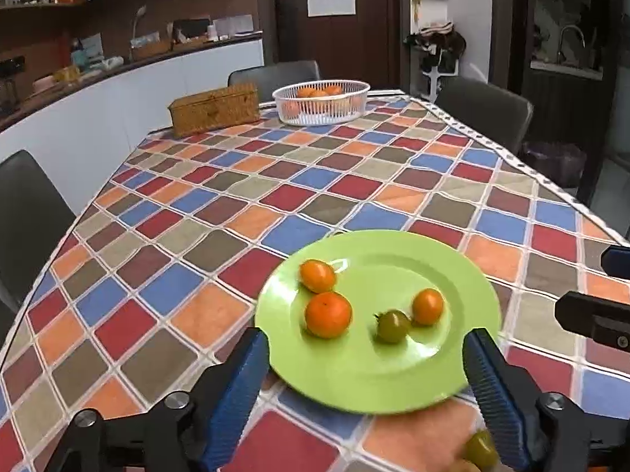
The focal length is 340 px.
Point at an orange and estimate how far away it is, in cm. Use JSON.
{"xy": [327, 312], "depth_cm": 27.4}
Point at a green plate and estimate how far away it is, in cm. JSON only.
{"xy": [355, 372], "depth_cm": 25.7}
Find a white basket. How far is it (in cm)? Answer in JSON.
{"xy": [349, 105], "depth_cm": 81.2}
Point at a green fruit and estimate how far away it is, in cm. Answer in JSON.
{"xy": [479, 451], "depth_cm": 18.4}
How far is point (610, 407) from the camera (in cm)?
21.2
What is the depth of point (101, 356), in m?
0.261
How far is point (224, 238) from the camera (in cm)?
42.1
